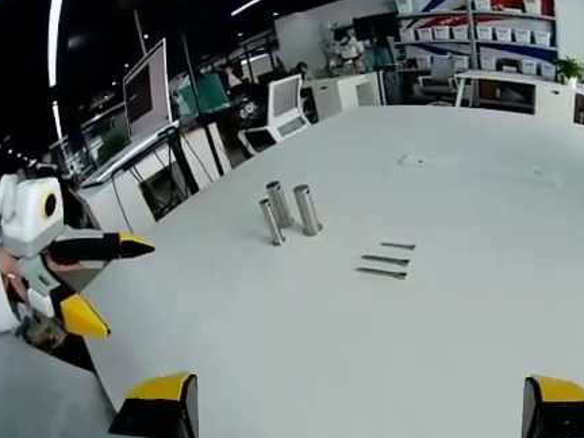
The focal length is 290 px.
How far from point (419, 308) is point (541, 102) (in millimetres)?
2944

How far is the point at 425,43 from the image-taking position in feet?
15.052

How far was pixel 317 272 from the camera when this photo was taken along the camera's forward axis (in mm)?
307

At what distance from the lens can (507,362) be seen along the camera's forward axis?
0.146 meters

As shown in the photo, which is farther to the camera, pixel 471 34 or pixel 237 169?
pixel 471 34

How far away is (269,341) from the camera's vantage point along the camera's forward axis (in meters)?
0.243

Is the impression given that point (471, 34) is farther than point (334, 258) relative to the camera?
Yes

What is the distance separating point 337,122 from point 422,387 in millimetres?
910

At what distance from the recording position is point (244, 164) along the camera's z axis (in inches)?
30.51

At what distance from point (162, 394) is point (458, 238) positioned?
313 millimetres

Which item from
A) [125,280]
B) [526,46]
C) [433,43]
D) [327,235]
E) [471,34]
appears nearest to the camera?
[327,235]

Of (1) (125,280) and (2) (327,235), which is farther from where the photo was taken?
(1) (125,280)

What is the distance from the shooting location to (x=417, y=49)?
4.773m

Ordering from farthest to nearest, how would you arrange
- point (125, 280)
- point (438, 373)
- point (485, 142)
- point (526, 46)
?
point (526, 46), point (485, 142), point (125, 280), point (438, 373)

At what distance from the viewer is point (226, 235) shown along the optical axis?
0.444m

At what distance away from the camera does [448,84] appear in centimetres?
430.0

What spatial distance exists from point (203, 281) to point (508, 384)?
35.0 cm

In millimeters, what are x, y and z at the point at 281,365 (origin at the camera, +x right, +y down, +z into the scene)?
(-12, 121, 216)

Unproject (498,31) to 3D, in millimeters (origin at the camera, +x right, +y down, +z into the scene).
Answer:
(3380, -3589, 3303)

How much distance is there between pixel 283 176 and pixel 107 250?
1.276 feet

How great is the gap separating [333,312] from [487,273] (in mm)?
157

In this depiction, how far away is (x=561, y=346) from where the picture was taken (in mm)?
131

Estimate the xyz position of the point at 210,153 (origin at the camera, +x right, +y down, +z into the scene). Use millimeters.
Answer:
(-605, -481, 1997)
